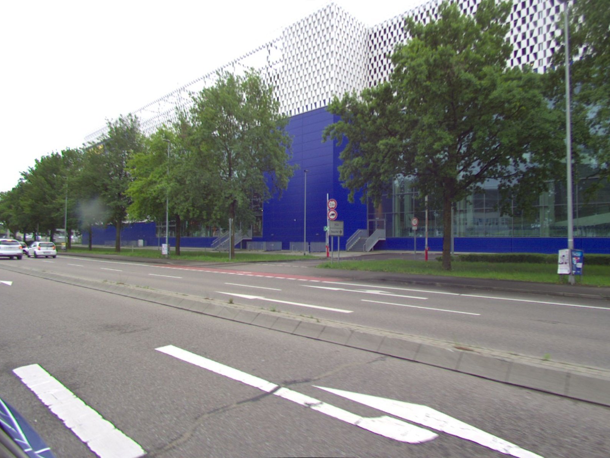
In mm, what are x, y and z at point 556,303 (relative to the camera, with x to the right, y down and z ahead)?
(6449, 1863, 9630)

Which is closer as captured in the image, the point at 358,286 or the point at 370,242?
the point at 358,286

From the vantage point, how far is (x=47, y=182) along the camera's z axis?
6272cm

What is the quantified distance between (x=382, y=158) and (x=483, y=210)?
25.5m

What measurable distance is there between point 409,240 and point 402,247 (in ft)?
4.18

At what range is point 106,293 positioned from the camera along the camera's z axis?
34.3 feet

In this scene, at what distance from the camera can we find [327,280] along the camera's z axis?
16.1 metres

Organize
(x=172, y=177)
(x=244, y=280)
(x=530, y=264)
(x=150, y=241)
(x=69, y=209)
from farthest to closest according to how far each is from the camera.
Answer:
(x=150, y=241)
(x=69, y=209)
(x=172, y=177)
(x=530, y=264)
(x=244, y=280)

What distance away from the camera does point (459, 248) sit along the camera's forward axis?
40883 millimetres

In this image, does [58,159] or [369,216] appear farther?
[58,159]

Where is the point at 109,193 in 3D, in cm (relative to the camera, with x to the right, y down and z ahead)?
(-2325, -411, 4575)

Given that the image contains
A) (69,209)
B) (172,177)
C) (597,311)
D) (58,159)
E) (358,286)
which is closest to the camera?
(597,311)

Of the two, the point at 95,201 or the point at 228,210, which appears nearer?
the point at 228,210

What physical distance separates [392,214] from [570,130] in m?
30.7

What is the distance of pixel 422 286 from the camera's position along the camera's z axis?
13708 mm

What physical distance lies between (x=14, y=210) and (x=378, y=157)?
7444cm

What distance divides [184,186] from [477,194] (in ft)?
80.6

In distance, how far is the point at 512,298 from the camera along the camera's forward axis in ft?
35.0

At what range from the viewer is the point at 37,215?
59.8m

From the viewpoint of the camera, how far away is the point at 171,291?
1134cm

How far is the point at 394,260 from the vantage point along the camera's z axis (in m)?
27.1

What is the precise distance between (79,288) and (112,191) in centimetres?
3812

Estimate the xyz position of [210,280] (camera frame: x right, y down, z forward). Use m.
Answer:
(-3.79, 2.02, 15.36)
